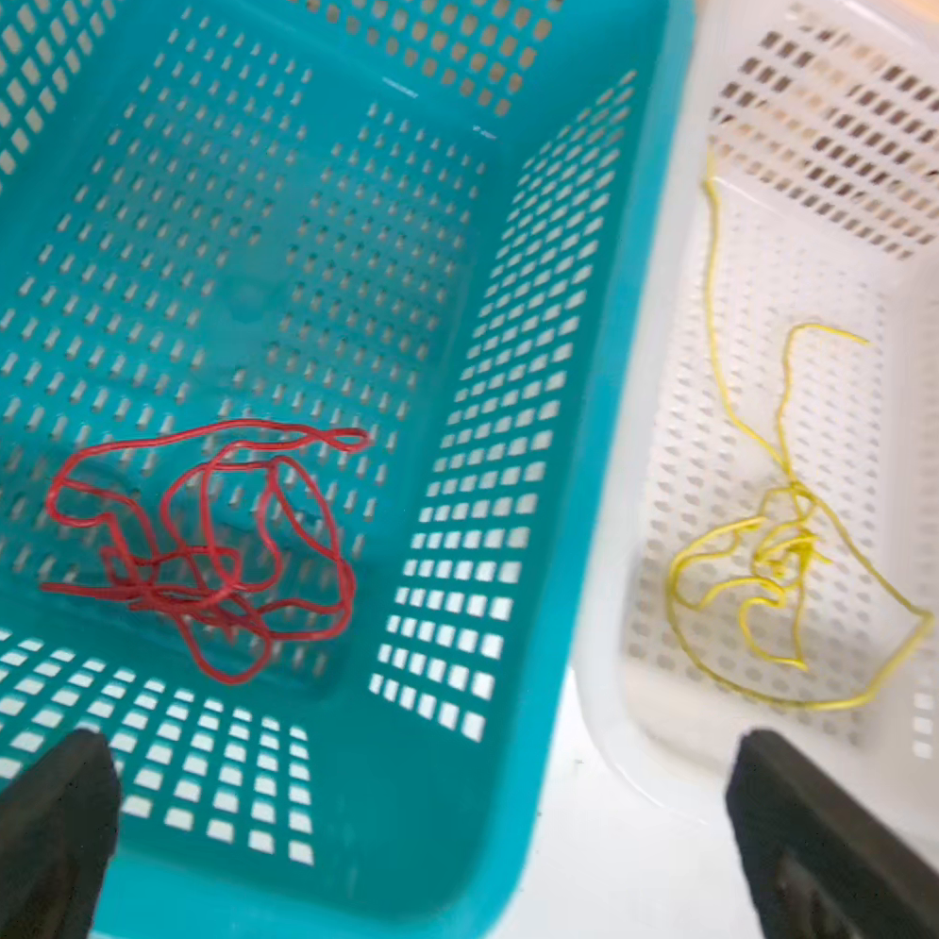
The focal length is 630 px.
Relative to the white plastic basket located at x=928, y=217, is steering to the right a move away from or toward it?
Toward.
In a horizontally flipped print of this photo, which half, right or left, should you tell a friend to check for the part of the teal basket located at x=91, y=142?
Right.
